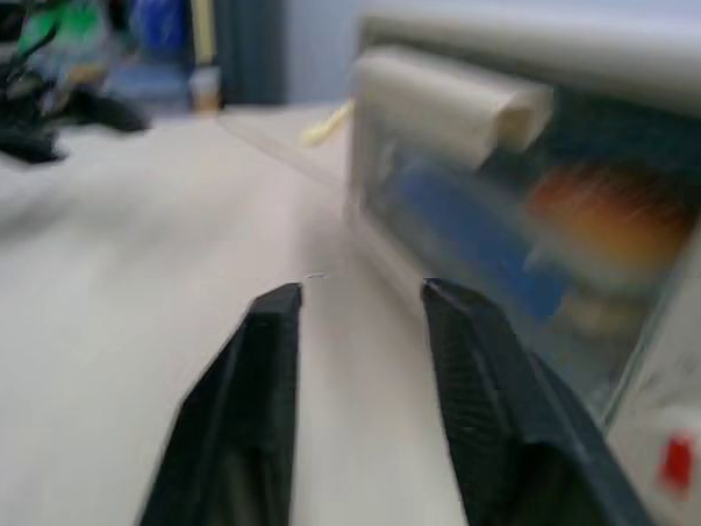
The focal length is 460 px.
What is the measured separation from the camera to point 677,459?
5.70 inches

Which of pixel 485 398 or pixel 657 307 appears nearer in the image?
pixel 485 398

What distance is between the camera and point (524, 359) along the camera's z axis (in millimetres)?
66

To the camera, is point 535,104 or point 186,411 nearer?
point 186,411

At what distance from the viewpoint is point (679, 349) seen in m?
0.147

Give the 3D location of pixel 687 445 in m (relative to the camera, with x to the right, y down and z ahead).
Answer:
(0.103, 0.056, 0.141)

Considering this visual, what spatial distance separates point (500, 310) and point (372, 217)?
28.8cm

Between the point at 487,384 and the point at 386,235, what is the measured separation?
0.283 meters

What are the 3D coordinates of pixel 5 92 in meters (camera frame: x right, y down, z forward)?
(-0.238, -0.117, 0.307)

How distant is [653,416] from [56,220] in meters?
0.486

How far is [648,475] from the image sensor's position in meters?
0.157

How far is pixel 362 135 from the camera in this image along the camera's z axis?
1.139 ft

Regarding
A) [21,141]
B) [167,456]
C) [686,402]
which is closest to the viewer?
[167,456]

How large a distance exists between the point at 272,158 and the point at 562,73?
0.472 meters

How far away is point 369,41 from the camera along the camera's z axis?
0.305 metres

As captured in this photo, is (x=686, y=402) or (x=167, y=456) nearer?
(x=167, y=456)

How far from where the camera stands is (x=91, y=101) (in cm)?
34.5

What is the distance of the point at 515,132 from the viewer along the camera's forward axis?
0.582 feet

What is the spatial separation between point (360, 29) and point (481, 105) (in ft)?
0.569

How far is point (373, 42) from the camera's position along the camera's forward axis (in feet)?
0.983

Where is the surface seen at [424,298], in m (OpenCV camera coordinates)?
(0.015, 0.007, 0.096)

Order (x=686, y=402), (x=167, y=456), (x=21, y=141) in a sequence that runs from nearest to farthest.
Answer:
(x=167, y=456) < (x=686, y=402) < (x=21, y=141)

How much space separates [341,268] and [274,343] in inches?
12.27
